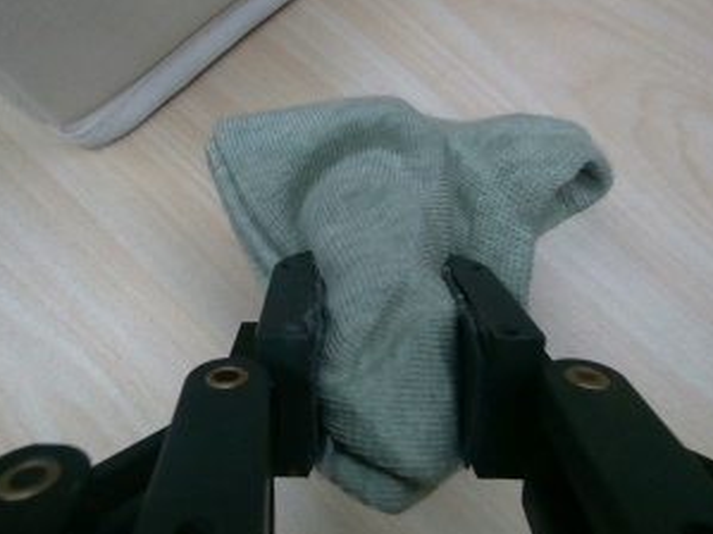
| depth of the small grey-green sock at pixel (411,218) | 3.7 inches. |
| point (416,253) to point (115,413) straight line | 4.0 inches. |
| Euclidean point (475,413)–point (614,115) | 5.1 inches. |
